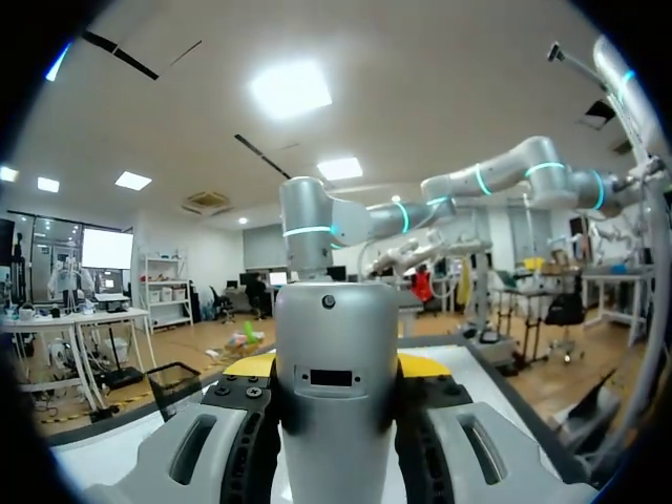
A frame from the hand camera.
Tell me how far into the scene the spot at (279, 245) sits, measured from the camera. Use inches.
The range from the camera to the spot at (279, 245) is 223.8 inches.
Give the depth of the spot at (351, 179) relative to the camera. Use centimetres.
The range from the camera to the spot at (351, 179) is 365.4 centimetres.
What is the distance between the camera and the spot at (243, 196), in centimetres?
The camera sees the spot at (243, 196) at a depth of 391.8 centimetres.
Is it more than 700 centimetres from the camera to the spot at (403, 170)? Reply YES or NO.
NO
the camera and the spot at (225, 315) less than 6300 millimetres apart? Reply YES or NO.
YES
